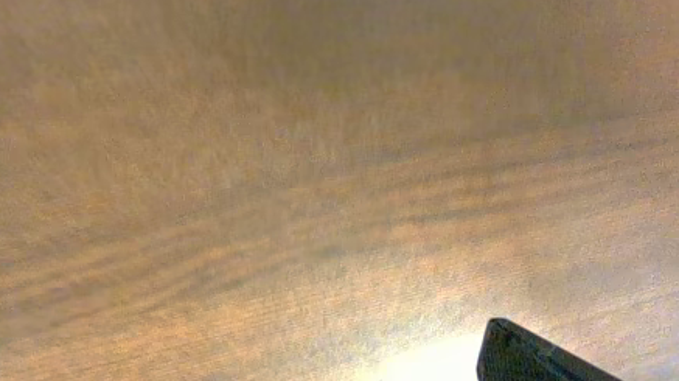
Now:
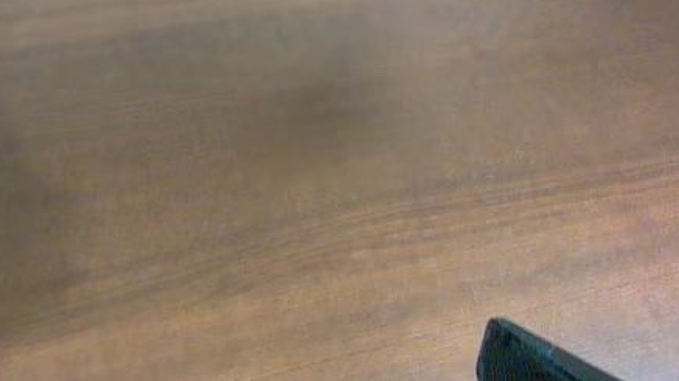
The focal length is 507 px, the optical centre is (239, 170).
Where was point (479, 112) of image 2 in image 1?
[577, 15]
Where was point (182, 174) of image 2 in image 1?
[139, 90]
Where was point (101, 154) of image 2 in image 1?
[2, 47]
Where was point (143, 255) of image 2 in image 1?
[75, 227]
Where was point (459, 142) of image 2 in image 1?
[547, 60]
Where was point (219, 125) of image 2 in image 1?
[201, 6]
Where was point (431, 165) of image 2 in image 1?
[507, 94]
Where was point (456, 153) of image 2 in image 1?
[541, 77]
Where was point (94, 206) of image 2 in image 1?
out of view
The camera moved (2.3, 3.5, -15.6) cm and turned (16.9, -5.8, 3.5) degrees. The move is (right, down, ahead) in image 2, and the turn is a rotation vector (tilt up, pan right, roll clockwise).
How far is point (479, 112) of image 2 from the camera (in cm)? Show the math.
Same point in image 1: (577, 15)
Lens distortion: small
Corrected for the turn = (577, 15) rotated by (-16.9, 5.8, -3.5) degrees = (630, 142)
Parallax in x = 630 - 479 = 151 px
Pixels from centre = 630 - 239 = 391 px
Depth = (focal length * move right - pixels from centre * move ahead) / parallax = (507 * 2.3 - 391 * (-15.6)) / 151 = (1166.1 - (-6099.6)) / 151 = 7265.7 / 151 = 48.1 cm
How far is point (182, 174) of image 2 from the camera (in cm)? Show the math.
Same point in image 1: (139, 90)
Lens distortion: small
Corrected for the turn = (139, 90) rotated by (-16.9, 5.8, -3.5) degrees = (192, 245)
Parallax in y = 245 - 174 = 71 px
Pixels from centre = 245 - 170 = 75 px
Depth = (focal length * move down - pixels from centre * move ahead) / parallax = (507 * 3.5 - 75 * (-15.6)) / 71 = (1774.5 - (-1170)) / 71 = 2944.5 / 71 = 41.5 cm
